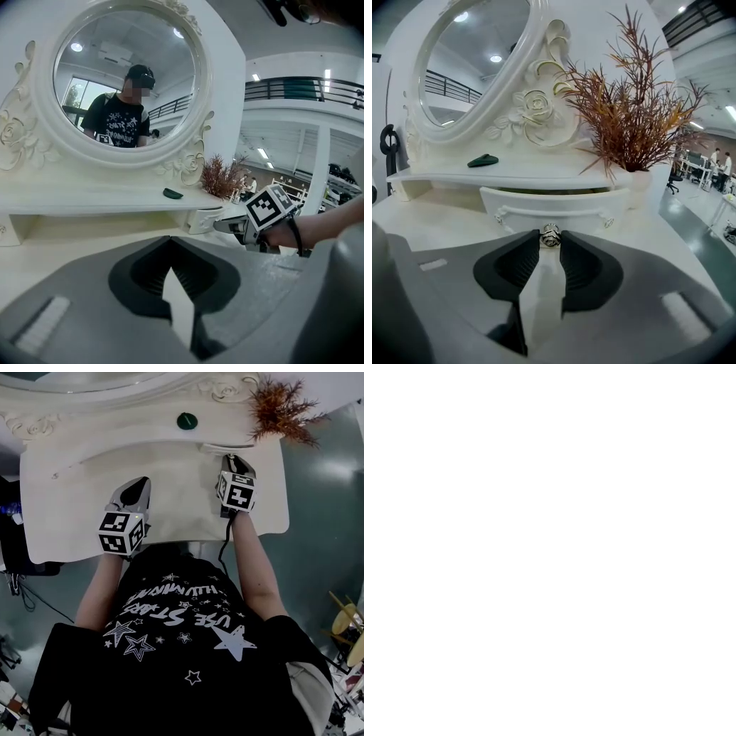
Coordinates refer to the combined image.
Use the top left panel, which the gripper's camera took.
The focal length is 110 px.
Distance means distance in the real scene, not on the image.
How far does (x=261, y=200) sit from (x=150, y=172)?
27.9cm

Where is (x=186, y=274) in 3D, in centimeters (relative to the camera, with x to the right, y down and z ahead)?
(0.6, 8.0, 7.6)

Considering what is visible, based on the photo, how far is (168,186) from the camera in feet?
1.155

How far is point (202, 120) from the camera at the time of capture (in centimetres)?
35.0

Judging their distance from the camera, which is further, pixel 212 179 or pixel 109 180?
pixel 212 179

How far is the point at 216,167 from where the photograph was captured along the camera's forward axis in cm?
41.6

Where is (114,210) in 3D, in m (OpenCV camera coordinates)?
(-0.110, 0.048, 0.151)

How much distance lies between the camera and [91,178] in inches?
7.63

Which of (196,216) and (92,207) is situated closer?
(92,207)

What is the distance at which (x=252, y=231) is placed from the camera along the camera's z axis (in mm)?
195

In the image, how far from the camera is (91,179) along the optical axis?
193 millimetres

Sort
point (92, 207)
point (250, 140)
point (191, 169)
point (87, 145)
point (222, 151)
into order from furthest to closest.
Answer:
point (250, 140)
point (222, 151)
point (191, 169)
point (87, 145)
point (92, 207)

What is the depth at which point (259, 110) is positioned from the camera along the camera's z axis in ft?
5.951

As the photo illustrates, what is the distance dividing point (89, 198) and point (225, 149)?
0.607 metres

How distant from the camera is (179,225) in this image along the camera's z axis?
313 millimetres

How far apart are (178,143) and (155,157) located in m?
0.088

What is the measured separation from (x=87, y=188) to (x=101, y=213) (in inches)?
3.66
